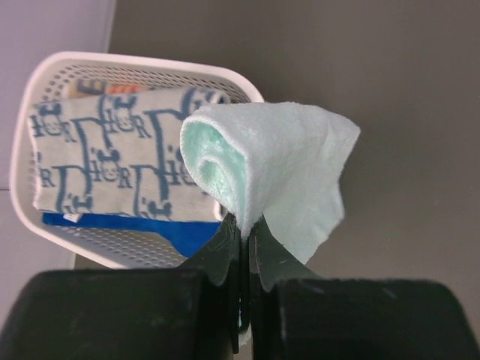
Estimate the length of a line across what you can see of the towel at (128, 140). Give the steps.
Real size ~ 12.9 cm
Edge pixels: (128, 94), (128, 216)
Size in pixels = 216 - 94 = 122 px
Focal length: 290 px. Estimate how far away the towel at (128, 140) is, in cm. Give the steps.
Distance from the camera = focal length * real size / size in pixels = 290 * 12.9 / 122 = 30.7 cm
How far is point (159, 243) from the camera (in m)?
0.379
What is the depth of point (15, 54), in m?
0.411
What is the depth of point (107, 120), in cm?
31.2
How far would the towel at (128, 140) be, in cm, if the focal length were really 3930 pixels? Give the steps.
Distance from the camera = focal length * real size / size in pixels = 3930 * 12.9 / 122 = 415.5 cm
